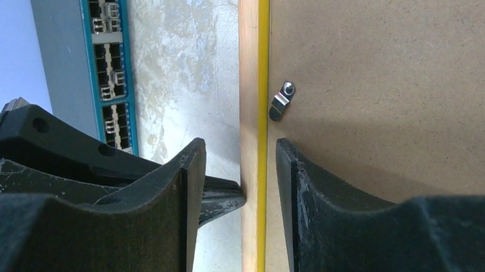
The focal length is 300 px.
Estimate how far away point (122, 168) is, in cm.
15.1
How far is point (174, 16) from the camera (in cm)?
23.2
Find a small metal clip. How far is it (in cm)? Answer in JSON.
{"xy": [283, 96], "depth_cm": 14.5}
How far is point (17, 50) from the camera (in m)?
0.488
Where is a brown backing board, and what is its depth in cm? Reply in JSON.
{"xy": [400, 17], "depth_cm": 10.2}
